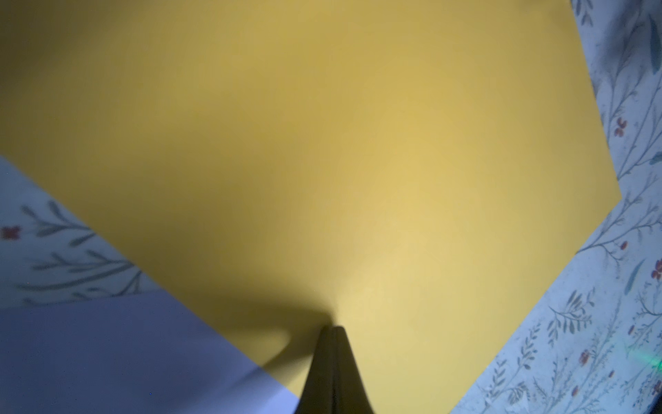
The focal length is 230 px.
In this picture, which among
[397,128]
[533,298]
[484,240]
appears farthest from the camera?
[533,298]

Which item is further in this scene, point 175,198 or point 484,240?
point 484,240

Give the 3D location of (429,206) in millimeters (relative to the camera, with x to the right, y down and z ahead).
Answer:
(42, 0, 98)

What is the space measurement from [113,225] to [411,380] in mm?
135

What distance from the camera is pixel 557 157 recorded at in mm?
120

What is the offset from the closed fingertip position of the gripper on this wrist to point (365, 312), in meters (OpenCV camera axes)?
(0.015, -0.009, 0.001)

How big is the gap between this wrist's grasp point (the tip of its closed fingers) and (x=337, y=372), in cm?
2.6

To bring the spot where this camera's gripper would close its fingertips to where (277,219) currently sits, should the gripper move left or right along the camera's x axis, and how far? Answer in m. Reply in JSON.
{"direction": "left", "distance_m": 0.018}

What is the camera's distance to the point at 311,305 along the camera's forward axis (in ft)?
0.288

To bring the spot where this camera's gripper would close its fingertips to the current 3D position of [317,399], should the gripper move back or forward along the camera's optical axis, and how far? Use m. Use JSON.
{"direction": "back", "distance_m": 0.034}

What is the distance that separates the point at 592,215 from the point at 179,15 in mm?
222

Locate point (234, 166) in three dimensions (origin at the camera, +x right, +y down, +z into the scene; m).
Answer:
(-0.030, -0.011, 0.072)

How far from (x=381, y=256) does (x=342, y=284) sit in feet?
0.062

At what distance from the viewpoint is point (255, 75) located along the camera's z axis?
2.73 inches

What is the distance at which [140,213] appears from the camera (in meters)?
0.066

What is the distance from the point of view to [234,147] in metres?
0.071

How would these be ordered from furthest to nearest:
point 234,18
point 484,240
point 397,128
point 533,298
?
point 533,298
point 484,240
point 397,128
point 234,18

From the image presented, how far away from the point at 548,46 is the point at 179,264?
173 mm

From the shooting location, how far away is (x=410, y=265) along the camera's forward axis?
100 millimetres

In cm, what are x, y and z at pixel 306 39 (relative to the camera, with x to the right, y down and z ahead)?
(-0.7, -4.8, 7.2)

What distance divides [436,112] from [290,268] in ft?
0.260

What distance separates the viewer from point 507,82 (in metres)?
0.101

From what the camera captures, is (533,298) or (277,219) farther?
(533,298)

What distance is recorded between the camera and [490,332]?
12.9cm

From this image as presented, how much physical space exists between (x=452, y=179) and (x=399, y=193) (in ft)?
0.087

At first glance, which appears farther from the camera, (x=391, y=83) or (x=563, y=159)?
(x=563, y=159)

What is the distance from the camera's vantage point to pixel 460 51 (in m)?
0.091
